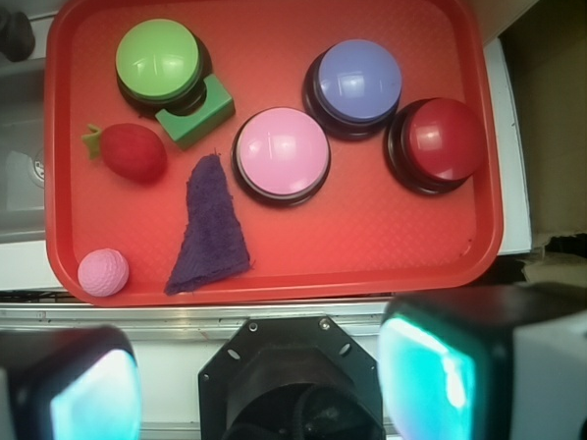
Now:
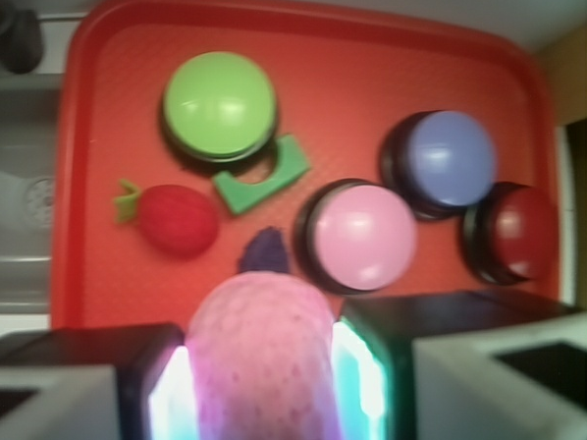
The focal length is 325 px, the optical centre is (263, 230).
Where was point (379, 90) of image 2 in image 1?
[300, 34]
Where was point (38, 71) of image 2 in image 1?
[31, 57]
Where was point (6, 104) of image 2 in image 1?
[11, 86]
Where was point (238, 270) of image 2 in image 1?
[186, 190]
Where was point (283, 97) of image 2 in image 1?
[216, 50]
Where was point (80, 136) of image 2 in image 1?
[61, 99]
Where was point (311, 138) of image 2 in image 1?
[242, 81]
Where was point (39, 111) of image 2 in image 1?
[34, 87]
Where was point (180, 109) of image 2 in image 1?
[125, 65]
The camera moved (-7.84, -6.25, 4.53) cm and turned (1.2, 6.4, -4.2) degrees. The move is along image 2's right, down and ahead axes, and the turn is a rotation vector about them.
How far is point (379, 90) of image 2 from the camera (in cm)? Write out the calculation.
Match in image 1: (300, 34)
Lens distortion: too large to triangulate
Depth ≈ 25.3 cm
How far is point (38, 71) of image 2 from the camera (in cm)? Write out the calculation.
Match in image 1: (31, 57)
Lens distortion: too large to triangulate
Depth ≈ 22.7 cm
